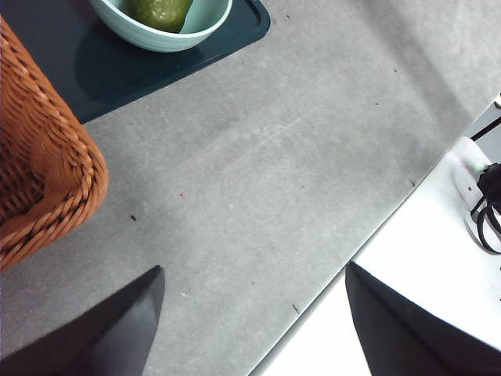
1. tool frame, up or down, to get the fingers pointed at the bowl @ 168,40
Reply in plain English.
The gripper should go up.
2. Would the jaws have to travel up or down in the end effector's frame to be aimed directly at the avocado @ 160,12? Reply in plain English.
Shift up.
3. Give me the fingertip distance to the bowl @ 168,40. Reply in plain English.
23.1 cm.
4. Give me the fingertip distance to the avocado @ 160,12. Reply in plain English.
26.1 cm.
